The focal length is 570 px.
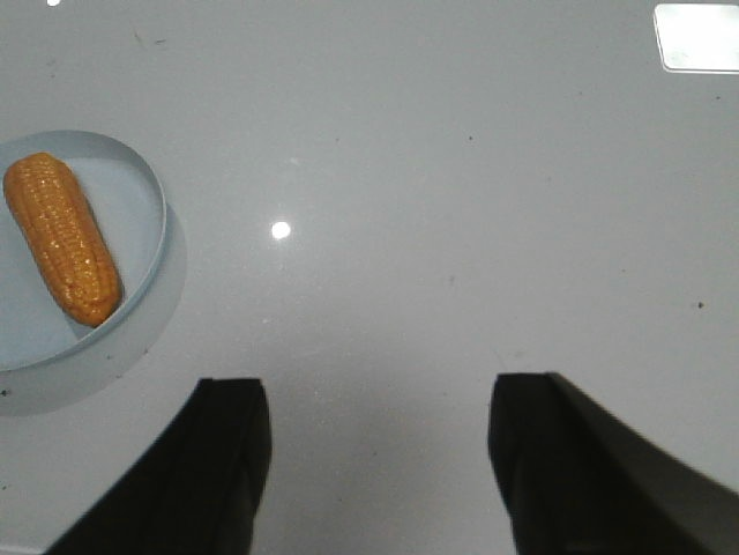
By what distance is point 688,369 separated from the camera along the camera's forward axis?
33.5 centimetres

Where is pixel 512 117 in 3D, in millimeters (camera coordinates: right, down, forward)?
(110, -110, 429)

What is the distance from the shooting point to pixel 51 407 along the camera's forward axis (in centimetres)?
34.6

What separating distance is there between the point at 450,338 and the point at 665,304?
0.440 feet

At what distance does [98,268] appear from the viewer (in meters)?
0.359

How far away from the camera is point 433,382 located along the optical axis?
1.115ft

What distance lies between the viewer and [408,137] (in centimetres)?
42.6

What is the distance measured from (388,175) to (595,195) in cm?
14.3

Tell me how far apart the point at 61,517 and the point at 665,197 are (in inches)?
16.59

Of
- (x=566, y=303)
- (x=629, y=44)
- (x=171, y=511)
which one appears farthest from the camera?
(x=629, y=44)

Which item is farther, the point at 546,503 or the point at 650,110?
the point at 650,110

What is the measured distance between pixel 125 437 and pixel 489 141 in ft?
1.023

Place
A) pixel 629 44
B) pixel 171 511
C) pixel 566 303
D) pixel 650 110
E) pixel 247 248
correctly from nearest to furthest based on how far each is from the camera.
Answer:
pixel 171 511 < pixel 566 303 < pixel 247 248 < pixel 650 110 < pixel 629 44

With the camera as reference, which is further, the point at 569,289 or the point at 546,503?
the point at 569,289

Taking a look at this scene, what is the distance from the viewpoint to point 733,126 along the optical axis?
0.414 metres

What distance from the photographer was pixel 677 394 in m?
0.328

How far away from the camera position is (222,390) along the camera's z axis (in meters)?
0.105

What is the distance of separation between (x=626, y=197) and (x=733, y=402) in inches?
5.67

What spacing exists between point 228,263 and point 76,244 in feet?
0.304

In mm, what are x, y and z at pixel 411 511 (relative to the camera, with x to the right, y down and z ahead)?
(25, 133, 308)

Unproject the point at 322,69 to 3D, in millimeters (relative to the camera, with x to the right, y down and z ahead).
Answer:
(-35, -157, 463)

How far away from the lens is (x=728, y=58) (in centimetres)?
44.4
